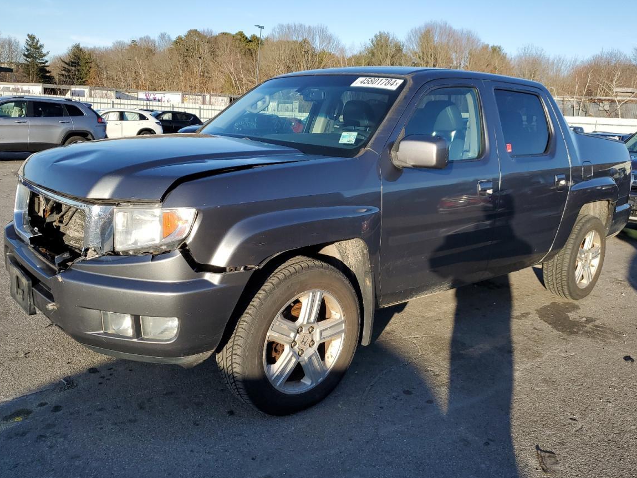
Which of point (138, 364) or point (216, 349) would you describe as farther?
point (138, 364)

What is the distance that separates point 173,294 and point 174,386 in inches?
41.0

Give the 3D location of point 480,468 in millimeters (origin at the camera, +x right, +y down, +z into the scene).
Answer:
(775, 1100, 2671)

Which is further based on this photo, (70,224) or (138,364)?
(138,364)

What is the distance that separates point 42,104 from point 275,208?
1386 centimetres

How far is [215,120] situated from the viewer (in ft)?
14.1

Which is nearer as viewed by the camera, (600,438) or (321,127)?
(600,438)

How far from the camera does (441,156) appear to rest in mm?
3081

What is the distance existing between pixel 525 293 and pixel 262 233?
12.0ft

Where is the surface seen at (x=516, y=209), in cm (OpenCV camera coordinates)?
(145, -22, 404)

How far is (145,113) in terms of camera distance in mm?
21702

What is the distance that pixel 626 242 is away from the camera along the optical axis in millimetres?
8119

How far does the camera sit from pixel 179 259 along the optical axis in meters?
2.48

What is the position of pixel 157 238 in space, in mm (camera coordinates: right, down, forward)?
(-723, -2, 2517)

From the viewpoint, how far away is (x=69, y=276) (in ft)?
8.48

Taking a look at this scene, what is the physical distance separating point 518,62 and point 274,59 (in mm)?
24327

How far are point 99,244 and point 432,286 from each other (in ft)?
6.94

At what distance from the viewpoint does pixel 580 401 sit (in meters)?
3.37

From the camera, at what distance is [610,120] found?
2479cm

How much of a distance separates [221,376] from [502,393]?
1.71m

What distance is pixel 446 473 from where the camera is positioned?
2627 millimetres
